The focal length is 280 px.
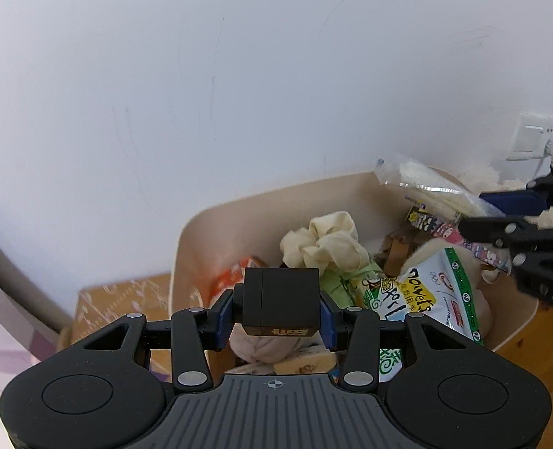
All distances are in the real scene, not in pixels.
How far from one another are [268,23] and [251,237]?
209 mm

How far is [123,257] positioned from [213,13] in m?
0.307

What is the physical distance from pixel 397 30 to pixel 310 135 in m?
0.139

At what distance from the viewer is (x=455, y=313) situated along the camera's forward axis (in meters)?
0.157

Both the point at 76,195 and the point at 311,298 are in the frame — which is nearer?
the point at 311,298

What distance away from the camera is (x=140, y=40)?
17.3cm

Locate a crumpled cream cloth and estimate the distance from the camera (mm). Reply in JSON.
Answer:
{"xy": [328, 243], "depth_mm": 232}

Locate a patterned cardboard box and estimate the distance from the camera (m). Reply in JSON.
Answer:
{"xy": [122, 303], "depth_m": 0.321}

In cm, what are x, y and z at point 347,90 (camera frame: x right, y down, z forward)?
(6.5, -12.5, 23.4)

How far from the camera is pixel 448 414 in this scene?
41 millimetres

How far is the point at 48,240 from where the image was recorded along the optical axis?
11.15 inches

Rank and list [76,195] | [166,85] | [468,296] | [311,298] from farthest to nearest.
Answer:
[76,195], [166,85], [468,296], [311,298]

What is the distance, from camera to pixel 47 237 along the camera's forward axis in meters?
0.279

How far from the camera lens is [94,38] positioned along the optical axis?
0.510 feet

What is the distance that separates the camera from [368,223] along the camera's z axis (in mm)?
304

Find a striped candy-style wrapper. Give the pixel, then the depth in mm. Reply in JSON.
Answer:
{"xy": [441, 228], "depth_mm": 252}

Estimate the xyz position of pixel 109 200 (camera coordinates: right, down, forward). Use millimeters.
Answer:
(-185, -28, 271)

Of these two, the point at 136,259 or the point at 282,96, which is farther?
the point at 136,259

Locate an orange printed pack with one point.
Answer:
(229, 280)

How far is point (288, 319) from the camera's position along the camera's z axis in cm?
11.9

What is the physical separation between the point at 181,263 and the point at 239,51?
187mm
